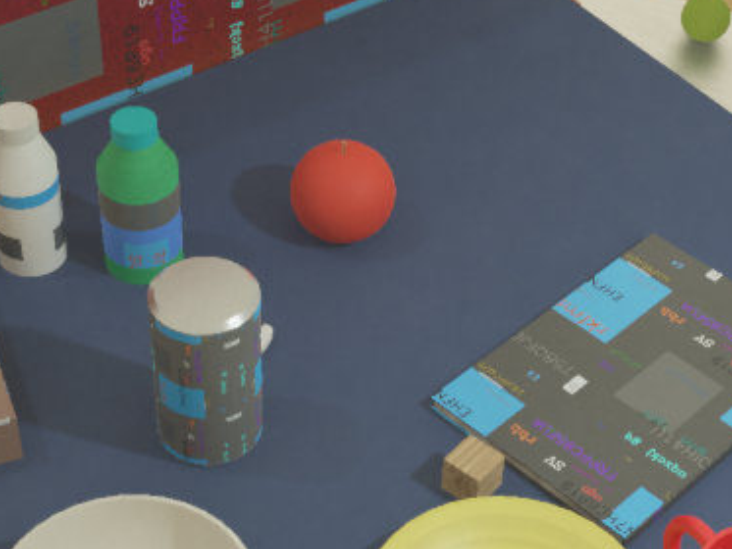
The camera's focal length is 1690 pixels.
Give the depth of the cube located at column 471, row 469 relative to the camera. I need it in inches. 40.1 inches
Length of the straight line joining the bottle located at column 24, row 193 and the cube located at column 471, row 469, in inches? 13.8 inches
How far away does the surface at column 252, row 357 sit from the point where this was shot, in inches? 39.5 inches
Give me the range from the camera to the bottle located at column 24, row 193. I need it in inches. 44.0 inches
